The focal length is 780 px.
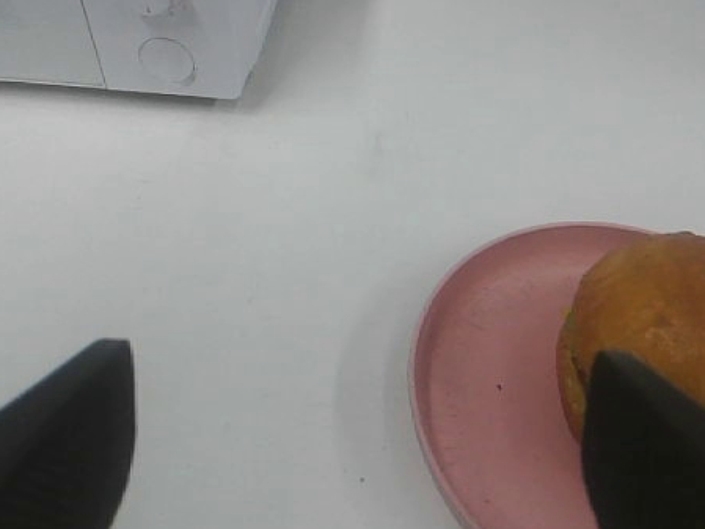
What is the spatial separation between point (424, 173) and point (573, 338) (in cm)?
18.6

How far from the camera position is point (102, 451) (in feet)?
0.350

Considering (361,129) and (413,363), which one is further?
(361,129)

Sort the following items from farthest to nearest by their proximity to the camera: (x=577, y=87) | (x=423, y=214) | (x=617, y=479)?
(x=577, y=87), (x=423, y=214), (x=617, y=479)

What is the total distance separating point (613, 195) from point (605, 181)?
0.041 feet

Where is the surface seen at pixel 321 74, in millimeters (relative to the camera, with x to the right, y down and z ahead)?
(-23, -138, 562)

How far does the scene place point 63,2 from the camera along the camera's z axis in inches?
18.60

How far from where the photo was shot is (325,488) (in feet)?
1.222

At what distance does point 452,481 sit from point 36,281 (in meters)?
0.252

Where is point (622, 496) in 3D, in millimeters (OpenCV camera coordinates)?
(37, 31, 110)

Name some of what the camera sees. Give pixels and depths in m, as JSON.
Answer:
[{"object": "pink plate", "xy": [485, 368], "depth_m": 0.403}, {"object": "burger", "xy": [699, 325], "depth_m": 0.302}]

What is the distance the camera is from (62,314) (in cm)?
43.3

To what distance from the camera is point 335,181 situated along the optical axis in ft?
1.624

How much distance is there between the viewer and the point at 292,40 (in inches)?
23.11

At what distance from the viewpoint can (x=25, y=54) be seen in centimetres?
50.7

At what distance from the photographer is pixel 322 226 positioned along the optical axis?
47.1 cm

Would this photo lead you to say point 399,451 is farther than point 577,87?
No

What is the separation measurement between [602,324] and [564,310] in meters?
0.099
